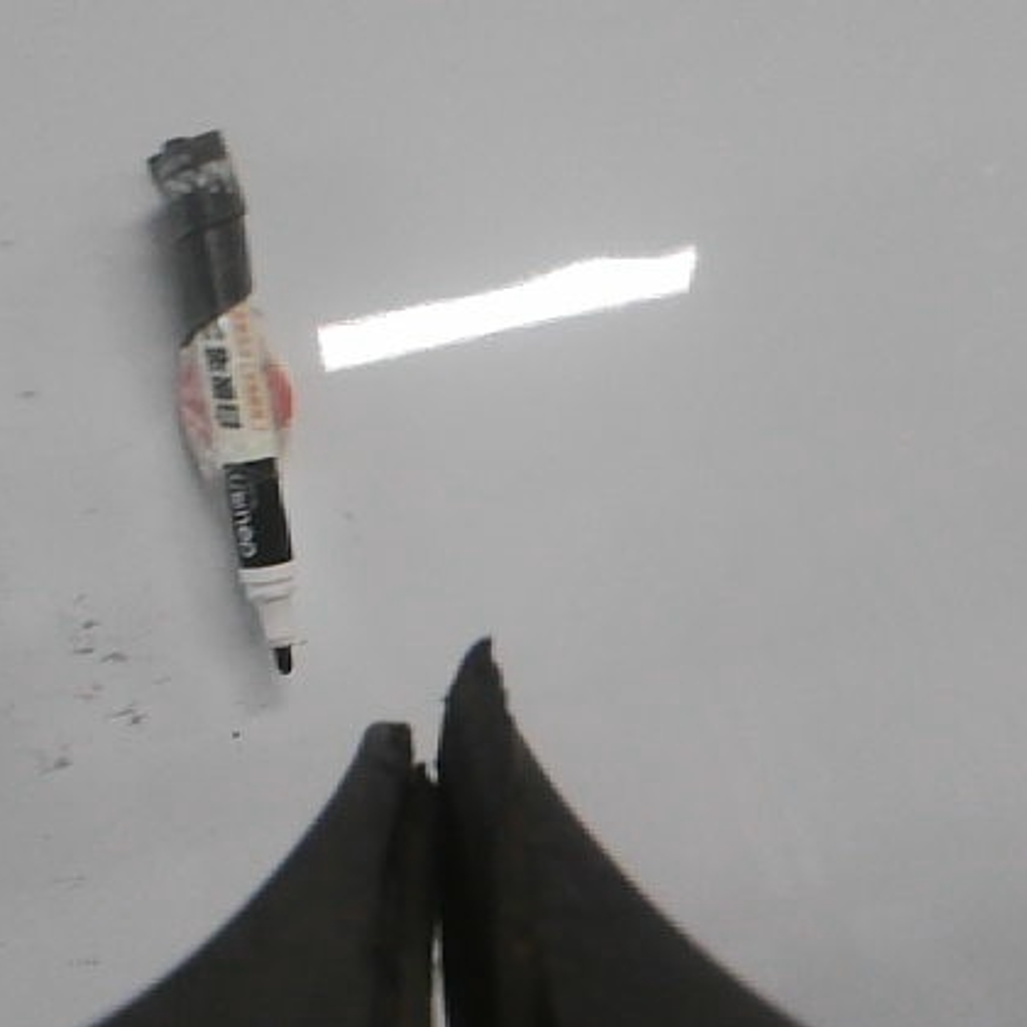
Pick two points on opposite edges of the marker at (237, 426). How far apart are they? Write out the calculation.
Real size ≈ 12.2 cm
Edge pixels: (202, 136), (263, 628)
Size in pixels = √((263 − 202)² + (628 − 136)²) = 496 px
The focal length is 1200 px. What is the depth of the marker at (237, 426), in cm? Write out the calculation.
Depth = focal length × real size ÷ size in pixels = 1200 × 12.2 ÷ 496 = 29.5 cm
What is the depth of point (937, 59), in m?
0.339
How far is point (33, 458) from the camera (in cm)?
31.6
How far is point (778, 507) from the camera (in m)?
0.349
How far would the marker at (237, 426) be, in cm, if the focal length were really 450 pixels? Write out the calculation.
Depth = focal length × real size ÷ size in pixels = 450 × 12.2 ÷ 496 = 11.1 cm
